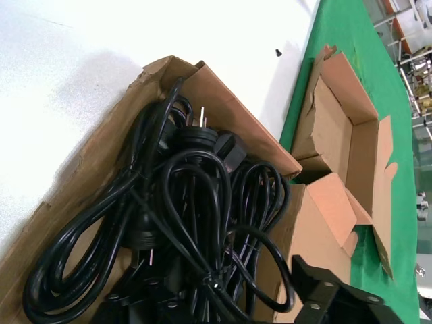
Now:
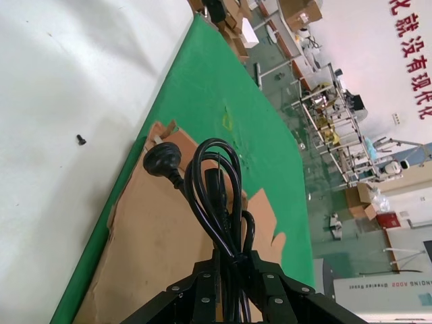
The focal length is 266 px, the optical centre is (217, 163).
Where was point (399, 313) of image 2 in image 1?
out of view
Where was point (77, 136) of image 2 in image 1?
[276, 49]
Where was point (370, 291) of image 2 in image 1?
out of view
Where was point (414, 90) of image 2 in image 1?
out of view
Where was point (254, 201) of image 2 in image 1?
[383, 122]
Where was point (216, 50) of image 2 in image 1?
out of view
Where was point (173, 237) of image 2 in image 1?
[326, 135]
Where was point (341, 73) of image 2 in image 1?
out of view
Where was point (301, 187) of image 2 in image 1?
[409, 135]
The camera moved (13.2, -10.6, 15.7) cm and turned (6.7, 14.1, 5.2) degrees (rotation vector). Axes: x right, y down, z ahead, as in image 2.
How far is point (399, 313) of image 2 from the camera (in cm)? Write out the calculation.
Same point in image 1: out of view, so can't triangulate
Estimated depth: about 183.9 cm
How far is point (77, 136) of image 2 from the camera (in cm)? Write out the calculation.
Same point in image 1: (276, 49)
Lens distortion: small
Without the rotation = (276, 49) rotated by (-6.7, -14.1, -5.2) degrees = (200, 84)
Shift in x = 200 - 77 = 123 px
Pixels from centre = 200 - 217 = -17 px
Depth = (focal length * move right - pixels from centre * move ahead) / shift = (266 * 13.2 - (-17) * 15.7) / 123 = (3511.2 - (-266.9)) / 123 = 3778.1 / 123 = 30.7 cm
